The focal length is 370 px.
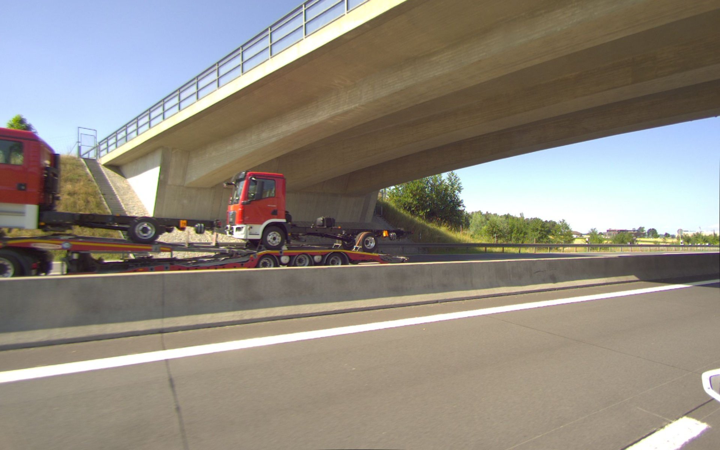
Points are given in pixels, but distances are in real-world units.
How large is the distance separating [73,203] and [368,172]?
19743mm

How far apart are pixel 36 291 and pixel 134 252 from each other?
7503 millimetres

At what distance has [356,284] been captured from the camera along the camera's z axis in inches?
270

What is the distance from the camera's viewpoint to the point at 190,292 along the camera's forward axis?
5427mm

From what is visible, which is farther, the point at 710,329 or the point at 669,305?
the point at 669,305

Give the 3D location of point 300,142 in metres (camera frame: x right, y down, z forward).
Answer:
(-3.03, -3.98, 17.89)

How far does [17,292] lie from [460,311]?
248 inches

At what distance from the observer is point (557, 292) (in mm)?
8790

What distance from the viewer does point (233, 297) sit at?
18.8 feet

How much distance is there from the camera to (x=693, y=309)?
7.11 metres

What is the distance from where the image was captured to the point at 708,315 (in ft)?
21.8

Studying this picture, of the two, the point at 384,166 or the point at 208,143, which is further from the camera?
the point at 384,166

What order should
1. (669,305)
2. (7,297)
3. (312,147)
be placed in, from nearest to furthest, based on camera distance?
(7,297), (669,305), (312,147)

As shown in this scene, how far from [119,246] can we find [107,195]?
1.39m

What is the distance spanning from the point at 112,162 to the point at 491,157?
64.4 feet

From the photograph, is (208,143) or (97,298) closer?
(97,298)

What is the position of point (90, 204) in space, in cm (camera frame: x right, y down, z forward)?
(-751, -61, 1018)

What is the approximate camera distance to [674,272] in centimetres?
1333

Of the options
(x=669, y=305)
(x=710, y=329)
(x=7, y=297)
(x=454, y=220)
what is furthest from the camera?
(x=454, y=220)

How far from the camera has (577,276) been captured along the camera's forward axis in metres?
10.4

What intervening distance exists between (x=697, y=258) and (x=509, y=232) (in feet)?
216

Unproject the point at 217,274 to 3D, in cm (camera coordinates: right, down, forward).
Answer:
(-222, 69, 565)

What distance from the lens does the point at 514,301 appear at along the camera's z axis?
7.59 meters
